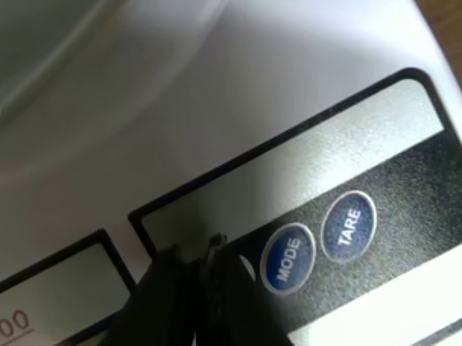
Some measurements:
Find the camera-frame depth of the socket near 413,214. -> There isn't a socket in this view.
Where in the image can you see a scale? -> 348,12
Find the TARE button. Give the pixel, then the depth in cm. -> 351,228, 10.4 cm
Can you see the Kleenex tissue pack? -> no
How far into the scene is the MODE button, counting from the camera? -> Approximately 10.4 cm.
